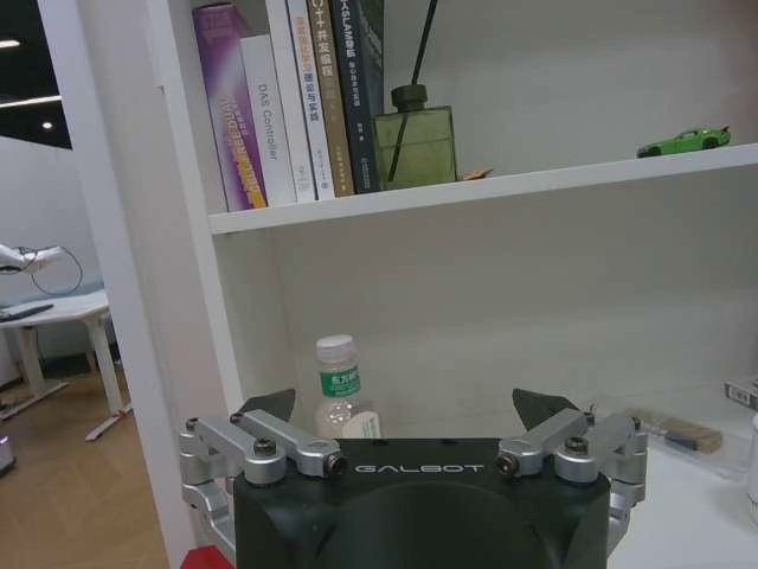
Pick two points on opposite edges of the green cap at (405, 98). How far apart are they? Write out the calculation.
Actual size: about 4.0 cm
Edge pixels: (392, 100), (427, 95)
Size in pixels = sqrt((427 - 392)^2 + (100 - 95)^2) = 35 px
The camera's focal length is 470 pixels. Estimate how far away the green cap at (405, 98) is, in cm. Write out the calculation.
Depth = focal length * actual size / size in pixels = 470 * 4.0 / 35 = 53.7 cm
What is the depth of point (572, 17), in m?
0.62
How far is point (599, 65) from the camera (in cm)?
62.9
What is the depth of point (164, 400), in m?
0.71
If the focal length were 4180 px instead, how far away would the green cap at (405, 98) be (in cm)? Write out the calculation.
Depth = focal length * actual size / size in pixels = 4180 * 4.0 / 35 = 477.7 cm
